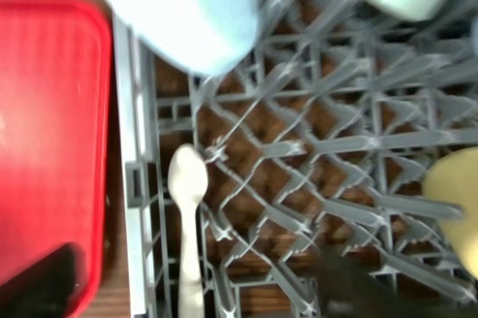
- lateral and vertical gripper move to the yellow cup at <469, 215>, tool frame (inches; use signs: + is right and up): 7.2, -2.4
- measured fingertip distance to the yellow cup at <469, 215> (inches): 8.6
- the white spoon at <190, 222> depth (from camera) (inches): 10.6
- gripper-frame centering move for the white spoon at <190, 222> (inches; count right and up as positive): -0.2, -4.0
